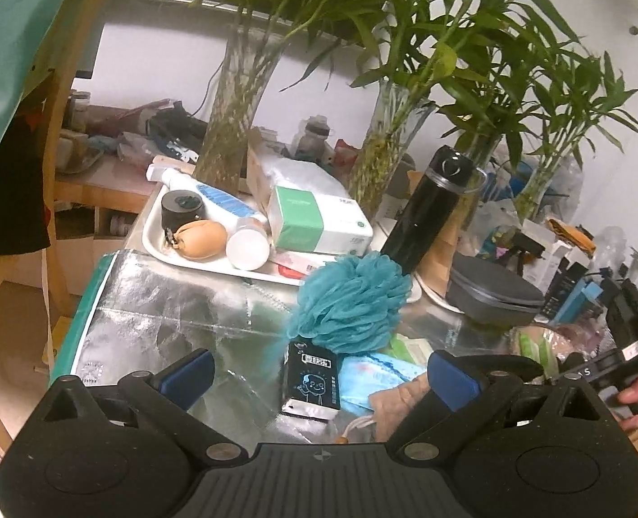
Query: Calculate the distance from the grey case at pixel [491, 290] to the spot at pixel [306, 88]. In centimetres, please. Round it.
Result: 78
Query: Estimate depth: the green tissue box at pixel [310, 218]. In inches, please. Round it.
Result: 17
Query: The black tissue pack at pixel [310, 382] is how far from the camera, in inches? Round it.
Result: 11
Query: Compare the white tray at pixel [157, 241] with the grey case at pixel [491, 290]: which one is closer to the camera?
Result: white tray
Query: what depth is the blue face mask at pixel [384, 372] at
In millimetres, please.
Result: 337
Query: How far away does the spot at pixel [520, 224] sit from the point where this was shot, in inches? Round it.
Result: 28
